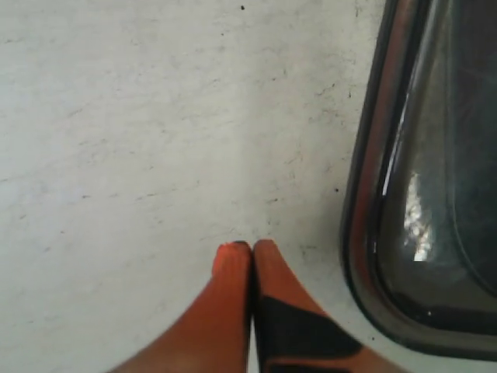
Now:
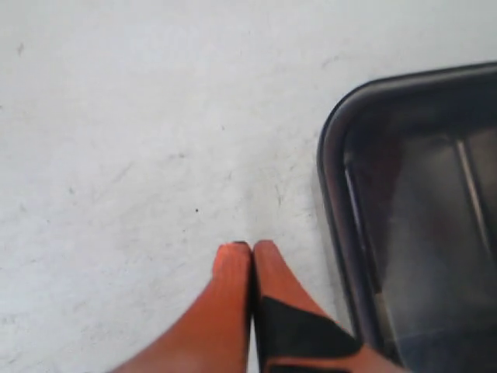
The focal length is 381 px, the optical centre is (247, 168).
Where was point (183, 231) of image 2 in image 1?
[219, 37]
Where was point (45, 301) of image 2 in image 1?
[26, 102]
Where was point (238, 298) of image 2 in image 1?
on the gripper
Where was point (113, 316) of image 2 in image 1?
[119, 135]
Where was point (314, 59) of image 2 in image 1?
out of view
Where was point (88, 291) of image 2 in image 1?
[85, 98]
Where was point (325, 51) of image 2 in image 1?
out of view
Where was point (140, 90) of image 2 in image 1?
out of view
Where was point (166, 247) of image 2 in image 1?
[194, 56]
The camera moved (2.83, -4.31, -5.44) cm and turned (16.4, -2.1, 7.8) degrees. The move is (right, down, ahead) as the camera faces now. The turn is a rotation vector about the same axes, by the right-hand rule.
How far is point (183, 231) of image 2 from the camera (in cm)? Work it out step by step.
In image 1: (219, 37)
Lens distortion: small
Corrected for the turn = (219, 37) rotated by (-16.4, 2.1, -7.8) degrees = (225, 154)
Parallax in y = 154 - 231 = -77 px
Pixels from centre = 154 - 168 = -14 px
Depth = (focal length × move down - pixels from centre × move ahead) / parallax = (381 × (-4.31) - (-14) × (-5.44)) / (-77) = (-1642.11 - 76.16) / (-77) = -1718.27 / (-77) = 22.3 cm
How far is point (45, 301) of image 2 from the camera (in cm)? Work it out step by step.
In image 1: (26, 102)
Lens distortion: small
Corrected for the turn = (26, 102) rotated by (-16.4, 2.1, -7.8) degrees = (44, 241)
Parallax in y = 241 - 301 = -60 px
Pixels from centre = 241 - 168 = 73 px
Depth = (focal length × move down - pixels from centre × move ahead) / parallax = (381 × (-4.31) - 73 × (-5.44)) / (-60) = (-1642.11 - (-397.12)) / (-60) = -1244.99 / (-60) = 20.7 cm
